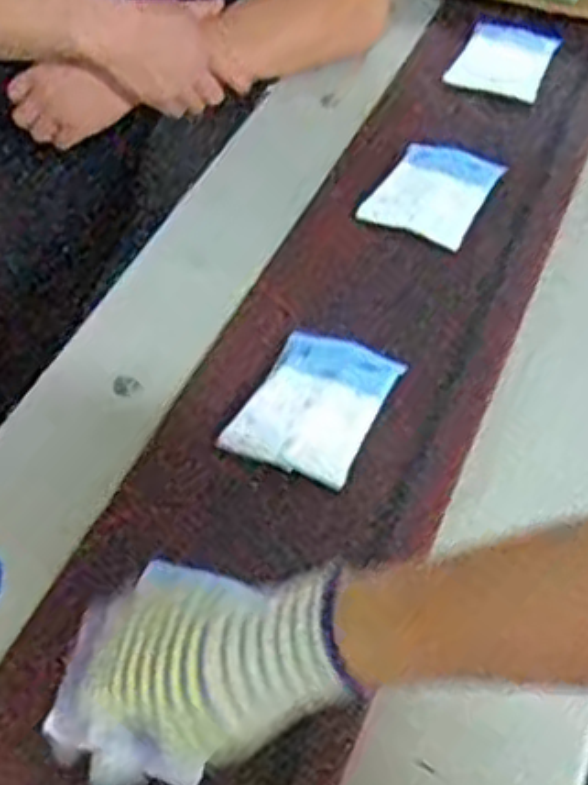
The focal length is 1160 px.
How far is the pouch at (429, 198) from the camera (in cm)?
97.2
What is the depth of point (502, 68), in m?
1.133
